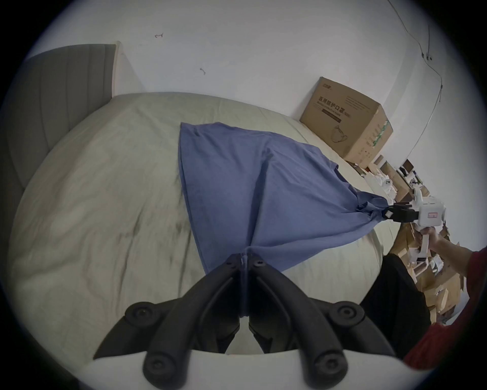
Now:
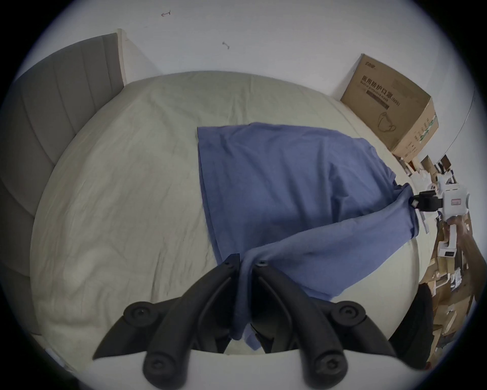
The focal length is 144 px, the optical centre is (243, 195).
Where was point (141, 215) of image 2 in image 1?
[136, 178]
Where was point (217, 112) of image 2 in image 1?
[192, 124]
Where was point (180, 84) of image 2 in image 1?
[162, 101]
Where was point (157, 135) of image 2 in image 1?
[147, 134]
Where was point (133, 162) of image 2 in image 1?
[130, 149]
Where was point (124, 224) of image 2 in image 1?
[122, 183]
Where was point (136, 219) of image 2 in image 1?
[132, 180]
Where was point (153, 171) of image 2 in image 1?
[146, 154]
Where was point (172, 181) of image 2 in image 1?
[159, 160]
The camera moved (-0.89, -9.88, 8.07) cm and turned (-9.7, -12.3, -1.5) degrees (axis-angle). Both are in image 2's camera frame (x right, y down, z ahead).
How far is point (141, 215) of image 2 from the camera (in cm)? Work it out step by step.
In image 1: (136, 178)
Lens distortion: too large to triangulate
Depth ≈ 15.6 cm
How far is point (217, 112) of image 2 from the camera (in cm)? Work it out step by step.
In image 1: (192, 124)
Lens distortion: too large to triangulate
Depth ≈ 30.8 cm
